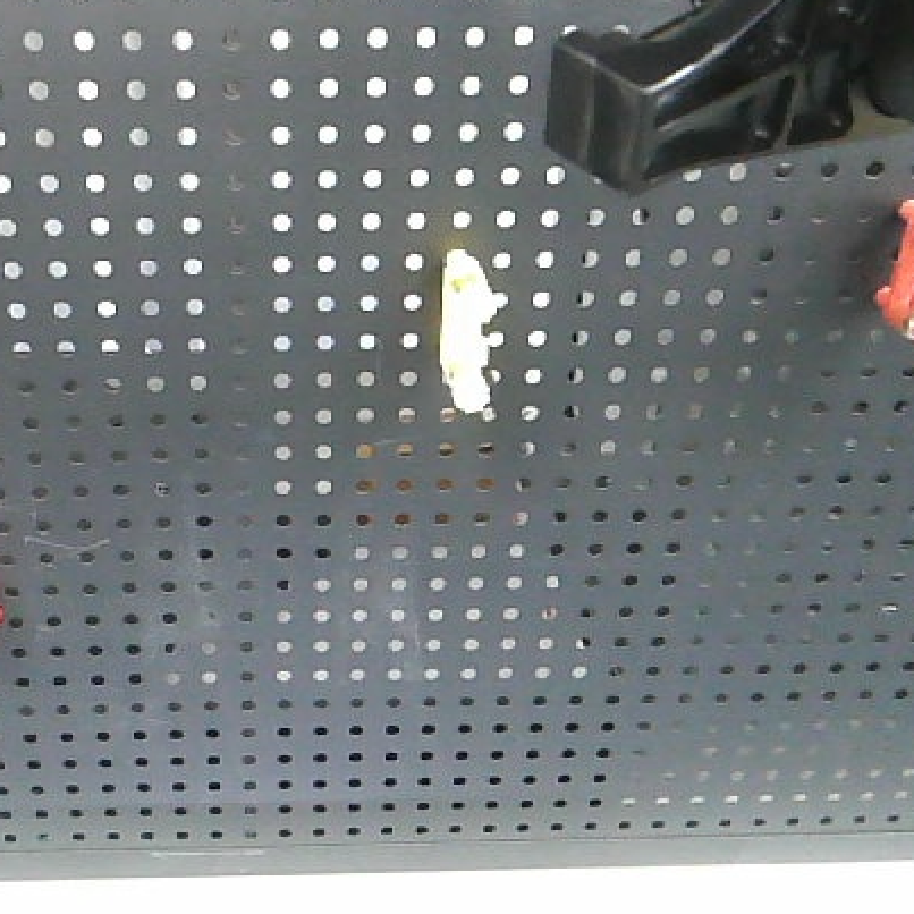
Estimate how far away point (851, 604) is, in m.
0.469
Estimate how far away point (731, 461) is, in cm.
44.1
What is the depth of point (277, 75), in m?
0.367
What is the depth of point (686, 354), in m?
0.420
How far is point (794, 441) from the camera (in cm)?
43.7
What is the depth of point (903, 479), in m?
0.446
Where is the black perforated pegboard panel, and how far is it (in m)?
(91, 345), 0.407 m
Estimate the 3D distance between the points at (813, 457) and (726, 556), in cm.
5.4
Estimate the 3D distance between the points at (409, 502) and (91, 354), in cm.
13.7
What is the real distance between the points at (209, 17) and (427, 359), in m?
0.145
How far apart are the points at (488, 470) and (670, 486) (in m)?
0.075
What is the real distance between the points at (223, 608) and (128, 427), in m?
0.092
